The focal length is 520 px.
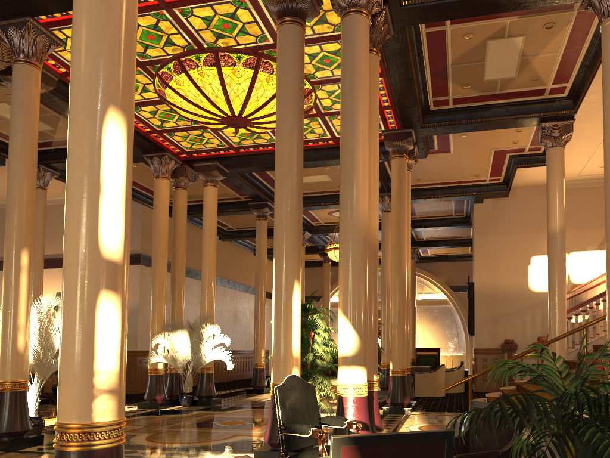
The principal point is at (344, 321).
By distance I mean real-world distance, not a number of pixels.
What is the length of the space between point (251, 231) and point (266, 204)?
17.3ft

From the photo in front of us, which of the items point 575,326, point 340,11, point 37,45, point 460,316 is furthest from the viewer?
point 460,316

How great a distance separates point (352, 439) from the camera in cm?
242

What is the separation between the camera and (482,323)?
16.1m

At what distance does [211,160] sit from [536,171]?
8.91 metres

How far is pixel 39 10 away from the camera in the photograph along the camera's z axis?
6977mm

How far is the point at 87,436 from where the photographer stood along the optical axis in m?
2.81

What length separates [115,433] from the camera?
292 cm

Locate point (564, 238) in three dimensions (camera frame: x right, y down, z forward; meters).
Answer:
(4.39, -1.68, 10.45)

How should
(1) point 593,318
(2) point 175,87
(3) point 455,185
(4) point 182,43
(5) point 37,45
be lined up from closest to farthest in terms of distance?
(5) point 37,45 → (4) point 182,43 → (2) point 175,87 → (1) point 593,318 → (3) point 455,185

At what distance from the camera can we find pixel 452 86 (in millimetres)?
9639

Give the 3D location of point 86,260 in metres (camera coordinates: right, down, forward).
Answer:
(-1.43, -0.34, 2.85)

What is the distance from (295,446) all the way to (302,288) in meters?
15.7

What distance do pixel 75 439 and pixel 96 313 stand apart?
689mm

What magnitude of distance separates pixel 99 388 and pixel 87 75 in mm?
1753

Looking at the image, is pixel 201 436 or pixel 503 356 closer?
pixel 201 436

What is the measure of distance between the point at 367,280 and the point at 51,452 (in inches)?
182

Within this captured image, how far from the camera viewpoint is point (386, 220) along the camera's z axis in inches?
598

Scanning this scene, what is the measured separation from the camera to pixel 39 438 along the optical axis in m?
7.25

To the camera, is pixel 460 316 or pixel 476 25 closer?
pixel 476 25

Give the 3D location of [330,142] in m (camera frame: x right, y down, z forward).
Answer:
(-0.41, -4.20, 12.16)

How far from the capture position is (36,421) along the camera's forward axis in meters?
7.72
